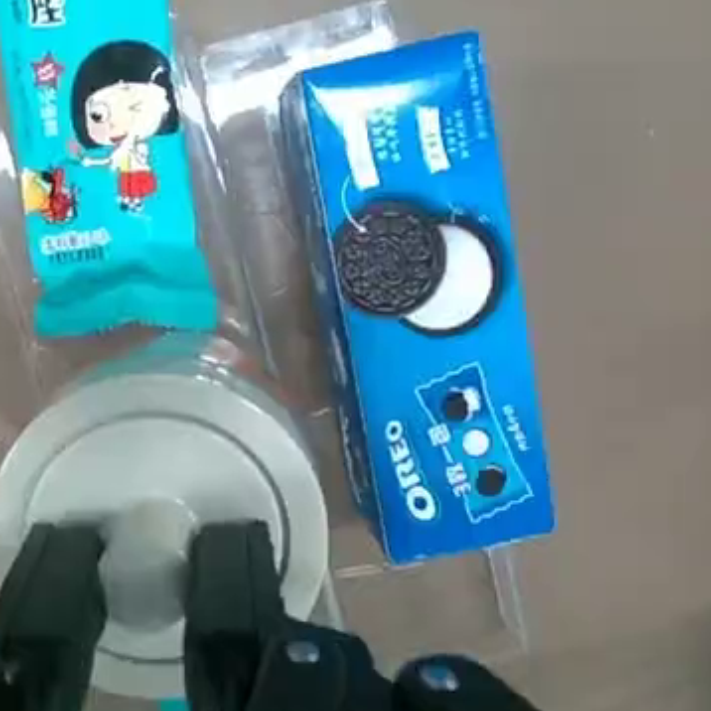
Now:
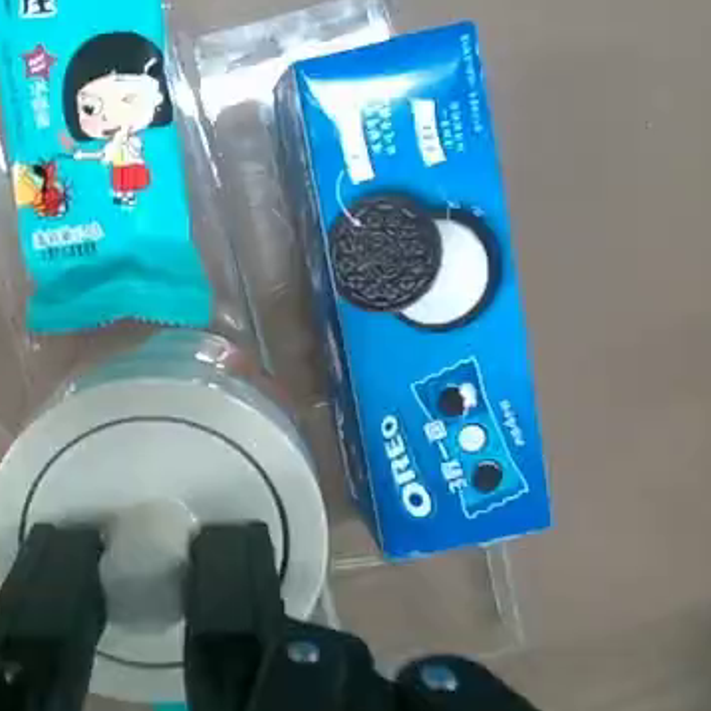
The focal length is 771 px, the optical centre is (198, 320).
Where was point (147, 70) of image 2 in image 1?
[154, 78]
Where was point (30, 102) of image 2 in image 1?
[39, 110]
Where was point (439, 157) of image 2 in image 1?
[444, 165]
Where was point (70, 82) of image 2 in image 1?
[78, 90]
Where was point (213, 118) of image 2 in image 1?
[219, 125]
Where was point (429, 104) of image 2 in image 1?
[434, 112]
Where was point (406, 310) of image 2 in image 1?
[410, 315]
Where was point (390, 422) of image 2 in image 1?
[394, 426]
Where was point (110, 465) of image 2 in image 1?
[115, 466]
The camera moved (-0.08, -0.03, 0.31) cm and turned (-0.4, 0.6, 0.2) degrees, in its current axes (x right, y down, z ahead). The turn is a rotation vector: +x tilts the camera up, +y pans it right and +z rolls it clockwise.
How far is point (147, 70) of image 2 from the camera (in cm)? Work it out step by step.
Match in image 1: (154, 78)
Lens distortion: small
Without the rotation = (154, 78) rotated by (0.4, -0.6, -0.2) degrees = (145, 72)
Parallax in x = 145 - 147 = -2 px, too small to triangulate
Estimated depth ≈ 20.3 cm
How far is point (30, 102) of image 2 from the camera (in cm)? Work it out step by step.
Match in image 1: (39, 110)
Lens distortion: small
Without the rotation = (39, 110) rotated by (0.4, -0.6, -0.2) degrees = (30, 104)
Parallax in y = 104 - 102 = 2 px, too small to triangulate
Estimated depth ≈ 20.4 cm
